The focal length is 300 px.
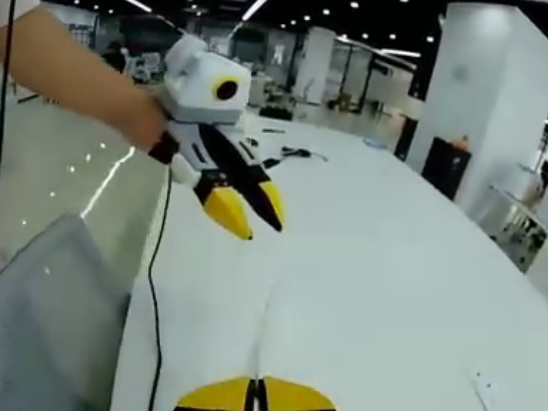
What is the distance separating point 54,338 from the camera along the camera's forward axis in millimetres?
250

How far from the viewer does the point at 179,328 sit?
388 mm

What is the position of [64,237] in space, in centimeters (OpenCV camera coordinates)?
(-27.5, 3.7, 32.7)

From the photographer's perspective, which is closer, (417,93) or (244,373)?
(244,373)

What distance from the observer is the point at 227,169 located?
0.942 feet

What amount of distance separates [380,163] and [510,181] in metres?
1.815

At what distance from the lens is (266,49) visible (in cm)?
592.6

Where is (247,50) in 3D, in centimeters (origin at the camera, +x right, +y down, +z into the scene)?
(-51.6, -338.3, 592.0)

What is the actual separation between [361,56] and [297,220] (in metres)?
6.288

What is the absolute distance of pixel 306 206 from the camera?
0.814m

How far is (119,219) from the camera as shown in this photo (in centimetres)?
218.1

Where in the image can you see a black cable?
(157,328)

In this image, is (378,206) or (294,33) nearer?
(378,206)

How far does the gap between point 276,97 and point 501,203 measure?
4468 millimetres

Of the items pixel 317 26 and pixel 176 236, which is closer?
pixel 176 236

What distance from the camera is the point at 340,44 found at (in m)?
5.544

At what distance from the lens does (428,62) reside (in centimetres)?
301.8

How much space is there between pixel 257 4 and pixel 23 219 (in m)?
5.468
